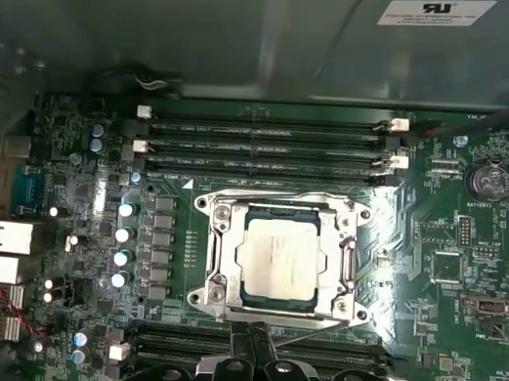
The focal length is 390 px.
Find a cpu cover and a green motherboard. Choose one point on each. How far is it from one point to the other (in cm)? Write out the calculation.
Cpu cover: pixel (280, 212), depth ~ 22.3 cm
Green motherboard: pixel (452, 266), depth ~ 21.4 cm
Gap in the image plane ~ 9.9 cm
Depth gap = 22.3 - 21.4 = 0.9 cm
Straight-line distance = sqrt(gap in the image plane**2 + depth gap**2) = sqrt(9.9**2 + 0.9**2) = 9.9 cm
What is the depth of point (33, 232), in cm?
21.6
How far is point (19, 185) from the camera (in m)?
0.236
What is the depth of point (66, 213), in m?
0.239
